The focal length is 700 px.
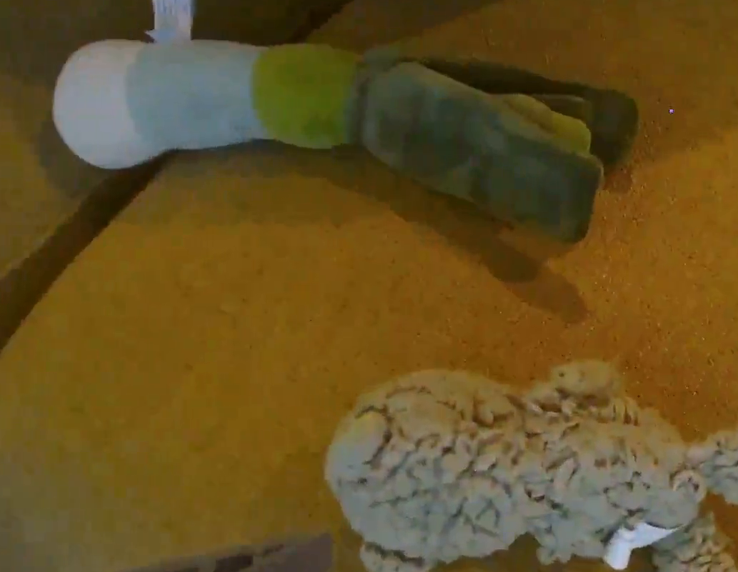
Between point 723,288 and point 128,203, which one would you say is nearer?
point 723,288

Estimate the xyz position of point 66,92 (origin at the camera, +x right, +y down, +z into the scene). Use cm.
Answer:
(-13.5, -8.5, 33.3)

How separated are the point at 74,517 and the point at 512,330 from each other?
17.9 cm

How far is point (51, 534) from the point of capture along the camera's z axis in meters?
0.279

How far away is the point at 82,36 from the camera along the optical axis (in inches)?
14.82

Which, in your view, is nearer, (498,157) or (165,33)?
(498,157)

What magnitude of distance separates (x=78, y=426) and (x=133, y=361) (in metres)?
0.033

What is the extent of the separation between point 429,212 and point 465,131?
0.147ft

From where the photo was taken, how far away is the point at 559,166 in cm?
23.2

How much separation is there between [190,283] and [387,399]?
12.4 centimetres

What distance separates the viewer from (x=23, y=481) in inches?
11.40

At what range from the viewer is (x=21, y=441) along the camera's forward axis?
0.966 ft

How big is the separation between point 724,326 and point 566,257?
6.8cm

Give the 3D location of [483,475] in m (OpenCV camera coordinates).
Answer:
(0.029, 0.052, 0.189)

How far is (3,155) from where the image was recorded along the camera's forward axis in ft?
1.161

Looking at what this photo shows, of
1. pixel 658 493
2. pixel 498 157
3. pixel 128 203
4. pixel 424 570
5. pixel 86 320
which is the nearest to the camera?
pixel 658 493

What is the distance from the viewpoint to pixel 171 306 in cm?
29.3

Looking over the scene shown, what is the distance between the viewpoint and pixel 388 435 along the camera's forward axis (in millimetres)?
197

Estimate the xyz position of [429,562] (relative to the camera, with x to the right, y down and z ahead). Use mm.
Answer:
(16, 87, 216)

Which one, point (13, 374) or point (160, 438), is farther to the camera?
point (13, 374)

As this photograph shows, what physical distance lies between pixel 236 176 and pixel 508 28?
0.142 metres

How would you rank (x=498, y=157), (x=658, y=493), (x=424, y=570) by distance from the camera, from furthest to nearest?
(x=498, y=157)
(x=424, y=570)
(x=658, y=493)

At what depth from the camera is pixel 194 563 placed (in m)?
0.092
